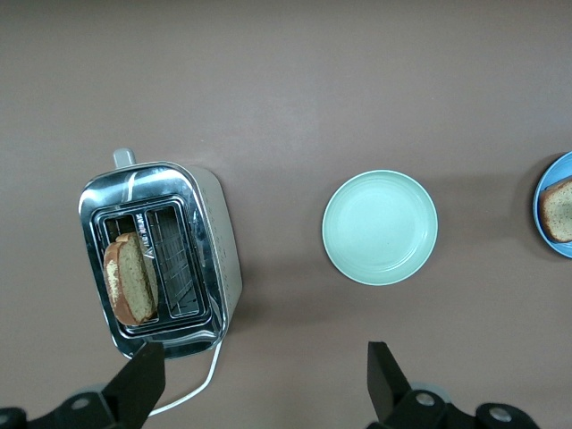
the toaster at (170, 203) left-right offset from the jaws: left: 132 mm
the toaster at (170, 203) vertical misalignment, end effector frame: up: 58 mm
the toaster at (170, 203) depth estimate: 415 mm
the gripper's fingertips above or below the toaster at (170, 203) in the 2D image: below
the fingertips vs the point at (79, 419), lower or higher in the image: higher
